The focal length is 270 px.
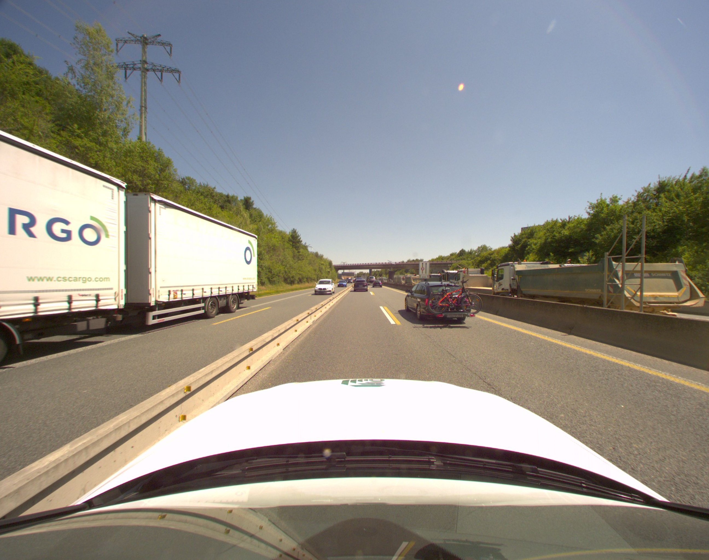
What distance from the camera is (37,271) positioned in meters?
4.91

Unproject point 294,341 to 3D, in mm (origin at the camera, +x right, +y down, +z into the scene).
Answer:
(-1627, 1572, 6658)

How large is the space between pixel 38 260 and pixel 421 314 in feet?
30.9

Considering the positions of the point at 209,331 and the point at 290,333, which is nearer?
the point at 290,333

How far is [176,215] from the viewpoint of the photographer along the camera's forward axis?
864 centimetres

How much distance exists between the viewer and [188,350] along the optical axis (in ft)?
19.1

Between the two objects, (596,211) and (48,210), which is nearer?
(48,210)

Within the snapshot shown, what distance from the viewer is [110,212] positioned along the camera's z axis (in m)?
6.31

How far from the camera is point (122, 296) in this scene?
6.65 metres

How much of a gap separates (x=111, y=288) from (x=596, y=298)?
15.5m

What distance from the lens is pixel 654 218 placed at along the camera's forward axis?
3023cm

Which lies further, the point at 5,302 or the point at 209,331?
the point at 209,331

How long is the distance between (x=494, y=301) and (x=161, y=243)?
1313 cm

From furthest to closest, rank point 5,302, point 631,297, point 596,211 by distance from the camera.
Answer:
1. point 596,211
2. point 631,297
3. point 5,302

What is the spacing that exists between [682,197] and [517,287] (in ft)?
96.4

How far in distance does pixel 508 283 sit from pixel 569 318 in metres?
8.55

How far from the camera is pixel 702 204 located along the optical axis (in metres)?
28.4

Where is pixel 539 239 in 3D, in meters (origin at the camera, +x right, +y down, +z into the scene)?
(35.89, -7.75, 52.89)

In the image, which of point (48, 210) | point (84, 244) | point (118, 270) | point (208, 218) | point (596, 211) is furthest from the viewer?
point (596, 211)

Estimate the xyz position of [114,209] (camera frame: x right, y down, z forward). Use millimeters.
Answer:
(-5956, -1653, 6452)

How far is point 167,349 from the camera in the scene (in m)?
5.84

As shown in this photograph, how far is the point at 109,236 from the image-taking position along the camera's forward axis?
631cm

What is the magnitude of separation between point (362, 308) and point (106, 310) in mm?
9842
